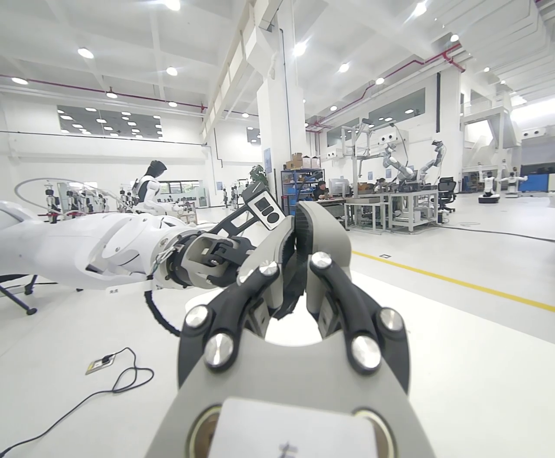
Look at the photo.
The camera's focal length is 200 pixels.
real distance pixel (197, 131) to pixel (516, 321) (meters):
9.09
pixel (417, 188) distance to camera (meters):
3.64
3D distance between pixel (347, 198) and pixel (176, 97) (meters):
7.34
